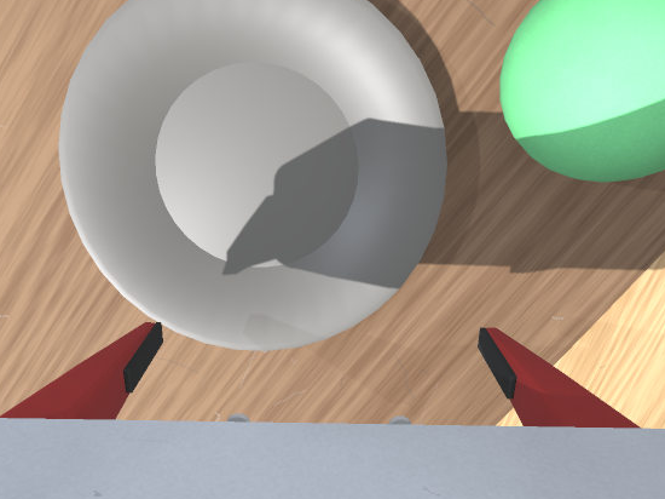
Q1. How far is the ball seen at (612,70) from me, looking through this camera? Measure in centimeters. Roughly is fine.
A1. approx. 13 cm

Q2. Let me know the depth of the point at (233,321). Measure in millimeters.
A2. approx. 197 mm

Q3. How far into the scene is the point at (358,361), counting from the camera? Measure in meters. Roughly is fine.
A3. approx. 0.22 m

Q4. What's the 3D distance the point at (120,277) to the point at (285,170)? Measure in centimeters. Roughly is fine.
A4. approx. 8 cm

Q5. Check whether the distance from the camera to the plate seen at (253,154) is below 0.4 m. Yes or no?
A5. yes

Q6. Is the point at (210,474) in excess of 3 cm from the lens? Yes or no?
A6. yes

